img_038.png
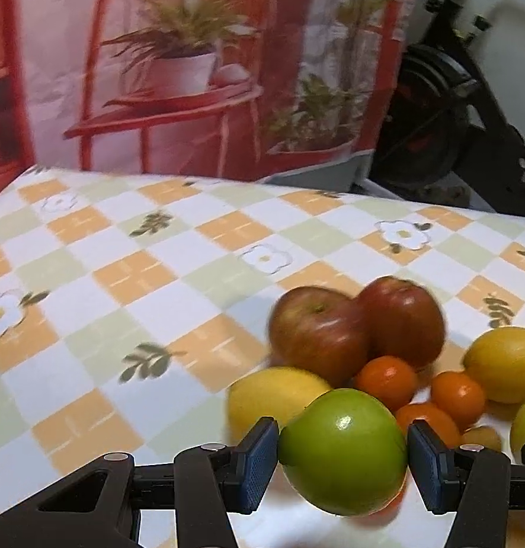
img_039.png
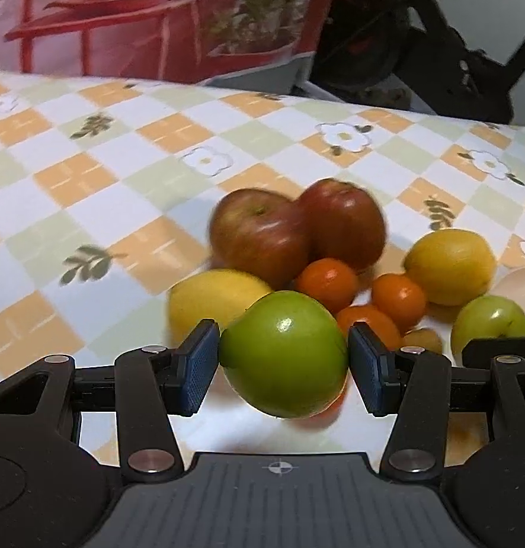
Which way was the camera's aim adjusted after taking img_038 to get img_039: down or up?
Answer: down
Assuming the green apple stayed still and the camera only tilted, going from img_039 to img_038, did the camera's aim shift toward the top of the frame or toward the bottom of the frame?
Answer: toward the top of the frame
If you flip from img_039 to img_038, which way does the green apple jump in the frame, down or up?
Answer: down
